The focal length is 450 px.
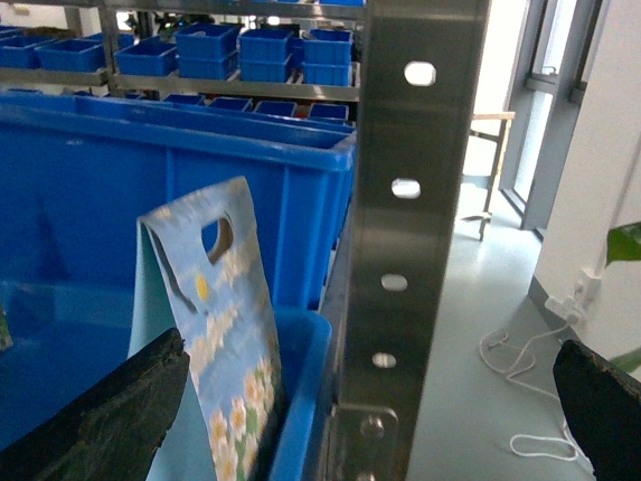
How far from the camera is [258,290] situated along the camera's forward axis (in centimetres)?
26.1

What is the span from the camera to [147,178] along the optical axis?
0.38m

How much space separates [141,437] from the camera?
82mm

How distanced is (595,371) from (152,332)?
0.14 meters

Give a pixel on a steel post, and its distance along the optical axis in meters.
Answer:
[412, 224], 0.203 meters

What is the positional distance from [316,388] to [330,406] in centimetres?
1.4

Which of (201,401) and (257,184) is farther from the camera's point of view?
(257,184)

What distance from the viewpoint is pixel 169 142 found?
0.36 m

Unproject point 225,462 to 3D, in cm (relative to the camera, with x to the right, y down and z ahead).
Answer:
(-3.9, 9.3, 18.8)

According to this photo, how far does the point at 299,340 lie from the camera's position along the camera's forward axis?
0.36 meters

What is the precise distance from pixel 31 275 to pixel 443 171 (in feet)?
1.31

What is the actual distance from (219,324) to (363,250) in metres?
0.07

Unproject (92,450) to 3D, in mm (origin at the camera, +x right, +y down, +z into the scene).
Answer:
(-35, 32, 69)

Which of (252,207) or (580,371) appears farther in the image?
(252,207)

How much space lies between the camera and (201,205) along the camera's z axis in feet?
0.66

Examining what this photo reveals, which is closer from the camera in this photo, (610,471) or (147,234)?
(610,471)

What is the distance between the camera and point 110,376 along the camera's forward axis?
8.1cm

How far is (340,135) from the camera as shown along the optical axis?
0.67m
